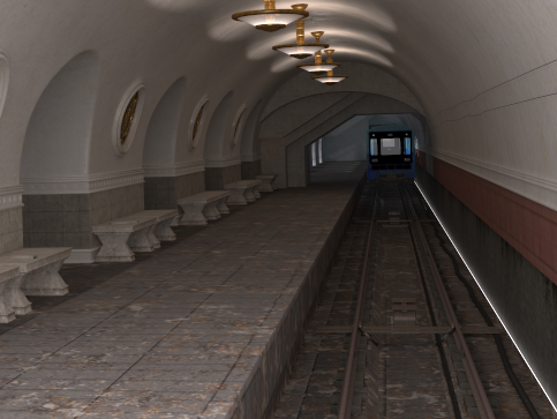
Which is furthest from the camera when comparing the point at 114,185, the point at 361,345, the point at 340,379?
the point at 114,185

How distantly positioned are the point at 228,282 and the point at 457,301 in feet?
19.1

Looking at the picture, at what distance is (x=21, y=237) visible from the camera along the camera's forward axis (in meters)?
11.6

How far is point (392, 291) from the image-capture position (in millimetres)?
18787

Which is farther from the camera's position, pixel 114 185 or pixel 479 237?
pixel 479 237

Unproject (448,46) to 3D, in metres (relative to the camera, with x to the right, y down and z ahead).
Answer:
(2.35, -2.26, 14.30)

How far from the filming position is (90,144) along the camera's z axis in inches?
561

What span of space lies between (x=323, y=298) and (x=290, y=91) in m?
15.9

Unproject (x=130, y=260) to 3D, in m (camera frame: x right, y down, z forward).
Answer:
(-2.08, 0.71, 14.37)

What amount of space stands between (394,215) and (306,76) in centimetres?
514

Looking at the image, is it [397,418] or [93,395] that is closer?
[93,395]

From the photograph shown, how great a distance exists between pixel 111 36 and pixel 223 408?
758 centimetres

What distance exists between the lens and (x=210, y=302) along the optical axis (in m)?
10.6

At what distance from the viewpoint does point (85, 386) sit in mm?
7090

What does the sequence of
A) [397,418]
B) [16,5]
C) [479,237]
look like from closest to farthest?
[16,5]
[397,418]
[479,237]

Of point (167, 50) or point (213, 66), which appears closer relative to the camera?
point (167, 50)

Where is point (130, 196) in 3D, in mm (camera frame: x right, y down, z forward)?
(-2418, -205, 16652)

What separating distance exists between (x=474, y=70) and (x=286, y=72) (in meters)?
17.0

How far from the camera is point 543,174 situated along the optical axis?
9.74 m

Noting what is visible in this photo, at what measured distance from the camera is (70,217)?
47.0 feet

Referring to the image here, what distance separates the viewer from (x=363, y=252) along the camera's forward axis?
23342 mm

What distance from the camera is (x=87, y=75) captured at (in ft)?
44.5

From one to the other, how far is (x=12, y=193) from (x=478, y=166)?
8.15 meters
